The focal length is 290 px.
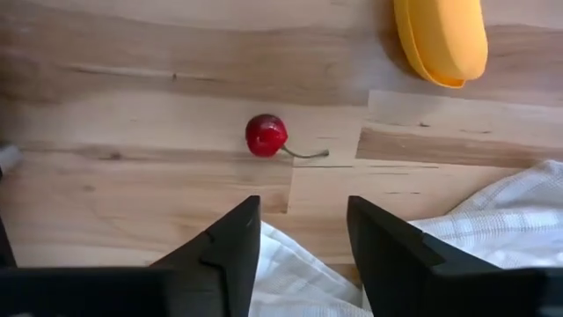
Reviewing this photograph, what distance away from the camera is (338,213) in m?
0.203

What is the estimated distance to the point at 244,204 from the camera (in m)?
0.095

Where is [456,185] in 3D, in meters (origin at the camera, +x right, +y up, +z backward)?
(0.124, -0.017, -0.201)

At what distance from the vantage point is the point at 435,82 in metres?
0.150

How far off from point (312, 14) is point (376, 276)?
0.130 m

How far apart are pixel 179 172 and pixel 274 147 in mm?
64

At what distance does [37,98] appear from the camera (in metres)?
0.153

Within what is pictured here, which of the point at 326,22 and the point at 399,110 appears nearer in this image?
the point at 326,22

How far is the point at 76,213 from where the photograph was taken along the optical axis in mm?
183

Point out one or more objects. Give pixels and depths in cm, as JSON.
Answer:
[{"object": "small red cherry", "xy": [266, 136], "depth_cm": 15.9}, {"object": "white checked cloth", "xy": [493, 211], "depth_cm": 18.3}, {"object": "yellow banana", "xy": [442, 40], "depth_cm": 13.1}]

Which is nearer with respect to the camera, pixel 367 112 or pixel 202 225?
pixel 367 112

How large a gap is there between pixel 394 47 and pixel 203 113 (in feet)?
0.375

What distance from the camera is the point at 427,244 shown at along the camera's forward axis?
6.8cm

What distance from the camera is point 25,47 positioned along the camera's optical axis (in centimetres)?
14.3

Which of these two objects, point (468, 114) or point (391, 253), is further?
point (468, 114)

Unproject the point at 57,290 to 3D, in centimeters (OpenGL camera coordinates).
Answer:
(-2.7, -1.5, -3.4)

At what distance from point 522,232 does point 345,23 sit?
173 millimetres

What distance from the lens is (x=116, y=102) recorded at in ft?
0.517
